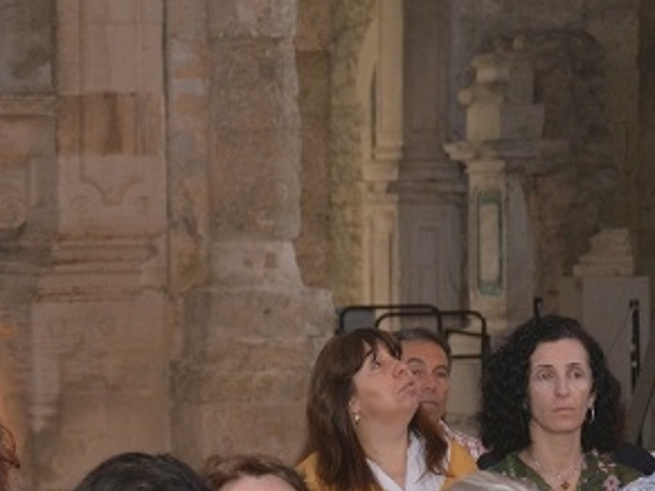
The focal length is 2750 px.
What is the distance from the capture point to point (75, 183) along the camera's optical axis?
13.0m

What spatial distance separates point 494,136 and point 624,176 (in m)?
1.41

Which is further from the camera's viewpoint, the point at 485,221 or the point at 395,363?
the point at 485,221

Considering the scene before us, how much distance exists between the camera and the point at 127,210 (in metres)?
13.1

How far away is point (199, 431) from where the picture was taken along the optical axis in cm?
1267

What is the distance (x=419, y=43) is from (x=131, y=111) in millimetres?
6601

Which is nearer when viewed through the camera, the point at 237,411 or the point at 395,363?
the point at 395,363

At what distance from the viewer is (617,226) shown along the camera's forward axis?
19.1 m

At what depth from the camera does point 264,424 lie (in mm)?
12651

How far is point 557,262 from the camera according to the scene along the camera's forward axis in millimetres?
18473

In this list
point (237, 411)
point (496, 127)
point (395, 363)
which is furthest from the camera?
point (496, 127)

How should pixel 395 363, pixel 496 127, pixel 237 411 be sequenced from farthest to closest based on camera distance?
pixel 496 127, pixel 237 411, pixel 395 363

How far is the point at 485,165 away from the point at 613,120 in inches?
43.5

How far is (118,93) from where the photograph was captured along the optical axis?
13.1 meters

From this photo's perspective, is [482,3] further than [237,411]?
Yes

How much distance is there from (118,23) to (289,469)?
786 centimetres

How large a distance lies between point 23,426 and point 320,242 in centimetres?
703

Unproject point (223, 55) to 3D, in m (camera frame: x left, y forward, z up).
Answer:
(0.49, 12.97, 0.90)

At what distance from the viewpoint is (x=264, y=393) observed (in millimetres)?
12662

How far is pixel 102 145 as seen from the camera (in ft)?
43.0

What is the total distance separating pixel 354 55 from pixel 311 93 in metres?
1.06

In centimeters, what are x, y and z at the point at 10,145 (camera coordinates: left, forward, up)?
(152, 1312, 48)

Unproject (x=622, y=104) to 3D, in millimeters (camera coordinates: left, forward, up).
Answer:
(-2027, 19207, 969)
